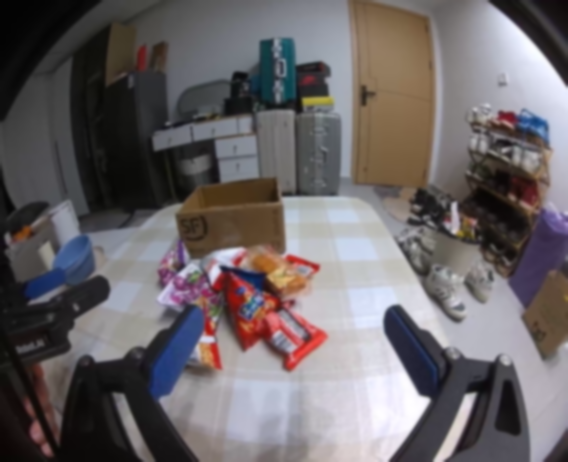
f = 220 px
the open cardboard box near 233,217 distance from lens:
40 centimeters.
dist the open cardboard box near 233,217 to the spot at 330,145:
185 centimeters.
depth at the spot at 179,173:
216 centimeters.
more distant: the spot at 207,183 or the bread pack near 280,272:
The spot at 207,183.
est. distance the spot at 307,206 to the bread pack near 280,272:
39 centimeters.
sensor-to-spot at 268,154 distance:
204 centimeters.
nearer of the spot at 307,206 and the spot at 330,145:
The spot at 307,206.
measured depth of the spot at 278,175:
215 centimeters.
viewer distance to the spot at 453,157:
194 centimeters.
